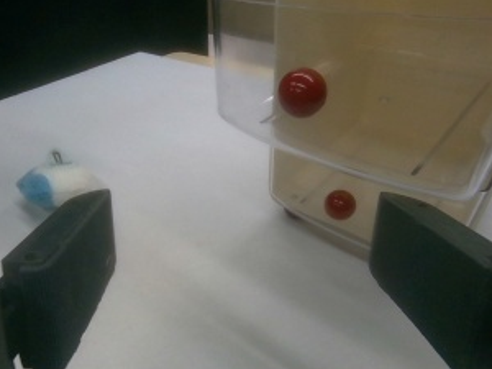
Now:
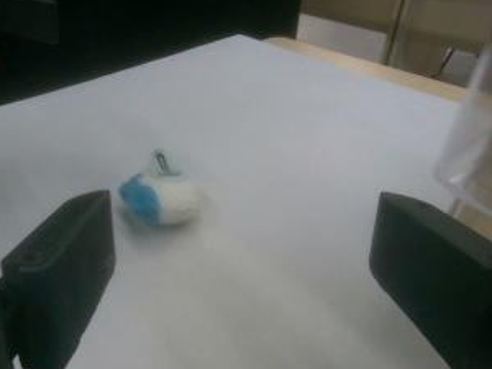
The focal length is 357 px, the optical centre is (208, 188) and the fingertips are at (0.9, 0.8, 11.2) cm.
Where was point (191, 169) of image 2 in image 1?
[85, 161]
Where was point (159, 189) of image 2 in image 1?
[51, 176]
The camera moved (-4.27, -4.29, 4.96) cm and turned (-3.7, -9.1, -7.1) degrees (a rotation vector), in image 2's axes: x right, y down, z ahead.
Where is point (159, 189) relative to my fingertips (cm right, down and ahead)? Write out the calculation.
Same point in image 1: (51, 176)
Lens distortion: small
With the camera's turn undone = (51, 176) rotated by (3.7, 9.1, 7.1) degrees = (118, 139)
Disparity in y = 139 - 189 = -50 px
Pixels from centre = 139 - 188 = -49 px
Depth = (focal length * move down - pixels from centre * move ahead) / disparity = (357 * (-4.29) - (-49) * 4.96) / (-50) = (-1531.53 - (-243.04)) / (-50) = -1288.49 / (-50) = 25.8 cm
Right of the camera = (x - centre x) * depth / focal length = (159 - 208) * 25.8 / 357 = -3.5 cm
Down from the camera = (y - centre y) * depth / focal length = (189 - 188) * 25.8 / 357 = 0.1 cm
Offset = (right, down, depth) - fingertips = (-3.5, 0.1, 25.8) - (0.9, 0.8, 11.2) = (-4.4, -0.7, 14.6) cm
Would closing now pinch that exact spot? no
